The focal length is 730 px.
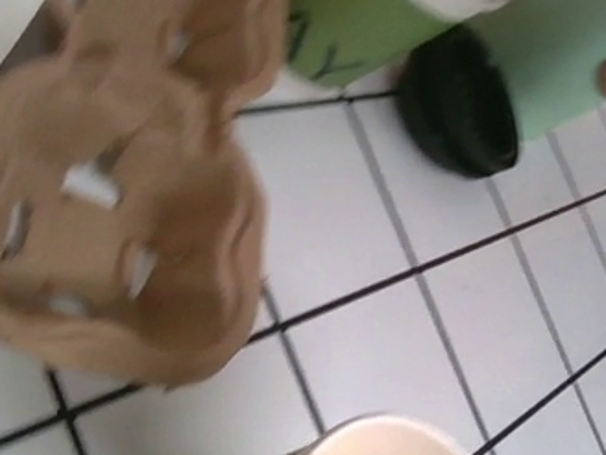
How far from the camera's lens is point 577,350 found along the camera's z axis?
458 millimetres

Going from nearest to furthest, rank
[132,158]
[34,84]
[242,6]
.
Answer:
[34,84]
[132,158]
[242,6]

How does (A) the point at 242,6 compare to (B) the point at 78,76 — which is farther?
(A) the point at 242,6

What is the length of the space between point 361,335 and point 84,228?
139 millimetres

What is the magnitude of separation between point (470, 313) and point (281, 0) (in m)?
0.197

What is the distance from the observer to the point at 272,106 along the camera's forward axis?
363mm

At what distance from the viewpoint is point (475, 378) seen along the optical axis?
38.7cm

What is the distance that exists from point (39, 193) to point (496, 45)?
0.304 metres

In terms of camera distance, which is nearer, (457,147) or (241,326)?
(241,326)

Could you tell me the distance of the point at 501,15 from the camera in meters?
0.457

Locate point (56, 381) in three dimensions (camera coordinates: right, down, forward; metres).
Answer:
(-0.084, 0.053, 0.255)

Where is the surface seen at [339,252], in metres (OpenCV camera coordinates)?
(0.018, 0.012, 0.357)

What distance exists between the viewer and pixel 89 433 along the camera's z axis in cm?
25.5

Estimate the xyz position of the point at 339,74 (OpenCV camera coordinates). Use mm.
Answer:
(18, -73, 355)

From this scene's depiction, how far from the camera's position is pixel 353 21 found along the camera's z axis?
12.57 inches

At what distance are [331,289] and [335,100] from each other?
10.8cm

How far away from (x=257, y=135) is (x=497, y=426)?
199 mm

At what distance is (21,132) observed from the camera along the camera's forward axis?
23.9 centimetres

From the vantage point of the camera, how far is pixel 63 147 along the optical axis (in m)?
0.274

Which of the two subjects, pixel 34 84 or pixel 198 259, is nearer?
pixel 34 84

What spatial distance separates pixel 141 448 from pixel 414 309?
0.165 meters

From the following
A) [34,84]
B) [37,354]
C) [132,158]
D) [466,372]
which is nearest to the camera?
[37,354]

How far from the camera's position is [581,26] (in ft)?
1.382
